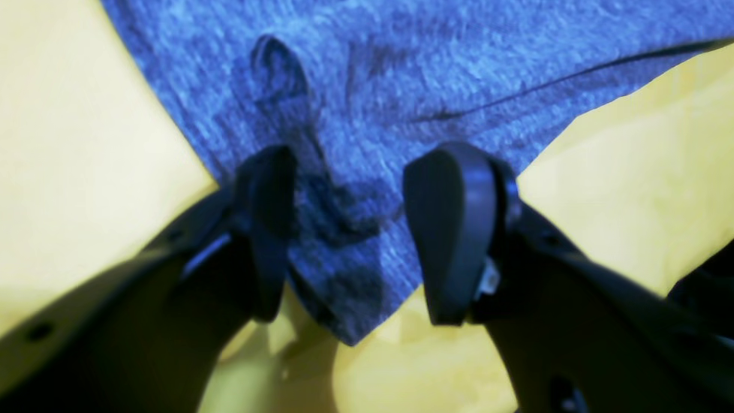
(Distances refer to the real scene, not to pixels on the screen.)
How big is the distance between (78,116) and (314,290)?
0.085m

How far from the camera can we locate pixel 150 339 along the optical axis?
70 mm

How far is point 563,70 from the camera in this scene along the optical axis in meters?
0.171

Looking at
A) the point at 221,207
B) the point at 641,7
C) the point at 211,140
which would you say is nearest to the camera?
the point at 221,207

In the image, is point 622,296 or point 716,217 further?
point 716,217

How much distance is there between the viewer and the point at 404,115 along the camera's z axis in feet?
0.474

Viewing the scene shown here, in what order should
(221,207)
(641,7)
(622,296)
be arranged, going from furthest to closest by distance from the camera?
(641,7), (221,207), (622,296)

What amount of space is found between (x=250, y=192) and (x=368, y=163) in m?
0.056

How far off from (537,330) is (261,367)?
0.342 feet

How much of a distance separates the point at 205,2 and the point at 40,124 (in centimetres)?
5.7

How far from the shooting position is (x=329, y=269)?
0.464 ft

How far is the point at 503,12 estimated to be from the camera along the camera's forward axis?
165mm

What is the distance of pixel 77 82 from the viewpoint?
11.2 centimetres

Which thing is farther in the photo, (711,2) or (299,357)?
(711,2)

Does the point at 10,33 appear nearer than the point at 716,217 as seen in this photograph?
Yes

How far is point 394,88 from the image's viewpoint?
0.139 meters

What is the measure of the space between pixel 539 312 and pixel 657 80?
208 mm

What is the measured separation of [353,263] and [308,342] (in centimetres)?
3.5

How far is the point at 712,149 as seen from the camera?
0.251 metres

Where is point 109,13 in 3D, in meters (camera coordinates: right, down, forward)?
(-0.071, -0.054, 0.113)

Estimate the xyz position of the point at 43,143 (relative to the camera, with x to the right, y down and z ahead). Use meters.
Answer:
(-0.088, -0.017, 0.111)

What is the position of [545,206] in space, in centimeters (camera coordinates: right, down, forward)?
(8.6, 0.0, 19.6)

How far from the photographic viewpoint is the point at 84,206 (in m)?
0.118
